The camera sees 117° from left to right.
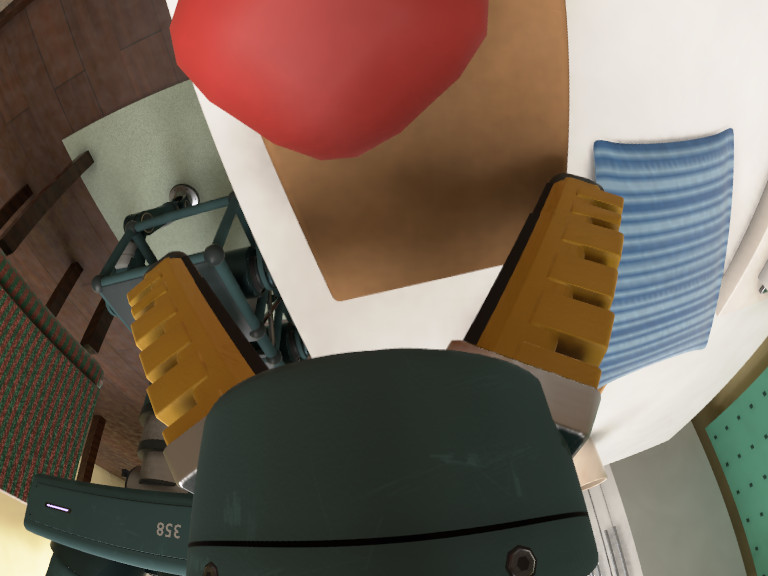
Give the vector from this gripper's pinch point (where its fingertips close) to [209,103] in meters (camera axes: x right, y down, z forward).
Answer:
(-0.088, -0.085, 0.052)

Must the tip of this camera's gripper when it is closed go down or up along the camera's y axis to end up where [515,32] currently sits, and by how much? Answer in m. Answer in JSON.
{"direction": "up", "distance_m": 0.059}

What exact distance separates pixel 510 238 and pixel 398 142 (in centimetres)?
6.0

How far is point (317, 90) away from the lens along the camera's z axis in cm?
4.7

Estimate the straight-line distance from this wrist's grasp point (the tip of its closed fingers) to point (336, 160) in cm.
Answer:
2.8

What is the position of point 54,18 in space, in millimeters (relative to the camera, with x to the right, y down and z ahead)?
(-855, -700, 523)

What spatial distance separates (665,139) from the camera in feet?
0.659

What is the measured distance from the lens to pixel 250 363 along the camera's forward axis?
74mm

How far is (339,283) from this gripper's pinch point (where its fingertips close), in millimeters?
35

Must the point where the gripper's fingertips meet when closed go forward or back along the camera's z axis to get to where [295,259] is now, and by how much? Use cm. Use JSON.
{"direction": "forward", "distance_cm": 13.4}

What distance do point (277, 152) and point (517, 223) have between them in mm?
89

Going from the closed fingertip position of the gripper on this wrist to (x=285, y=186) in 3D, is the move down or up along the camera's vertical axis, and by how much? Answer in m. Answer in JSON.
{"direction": "up", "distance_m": 0.020}

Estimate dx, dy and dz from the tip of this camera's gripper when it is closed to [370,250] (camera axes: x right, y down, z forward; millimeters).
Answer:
(0, -1, 21)

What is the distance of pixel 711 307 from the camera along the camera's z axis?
262 mm

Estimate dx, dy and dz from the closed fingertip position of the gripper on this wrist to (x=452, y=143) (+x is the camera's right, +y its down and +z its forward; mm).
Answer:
(27, -32, -7)

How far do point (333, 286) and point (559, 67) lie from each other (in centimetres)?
11.4

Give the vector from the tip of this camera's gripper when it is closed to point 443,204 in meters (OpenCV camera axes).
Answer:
(0.026, -0.016, 0.009)

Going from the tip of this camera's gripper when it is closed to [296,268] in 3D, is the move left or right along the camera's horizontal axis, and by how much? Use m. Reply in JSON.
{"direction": "left", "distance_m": 0.056}

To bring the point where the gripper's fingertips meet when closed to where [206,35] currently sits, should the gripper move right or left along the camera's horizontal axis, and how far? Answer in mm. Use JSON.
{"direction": "left", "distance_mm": 19}

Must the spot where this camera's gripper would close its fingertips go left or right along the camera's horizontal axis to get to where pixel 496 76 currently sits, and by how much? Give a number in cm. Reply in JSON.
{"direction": "right", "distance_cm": 3.8}
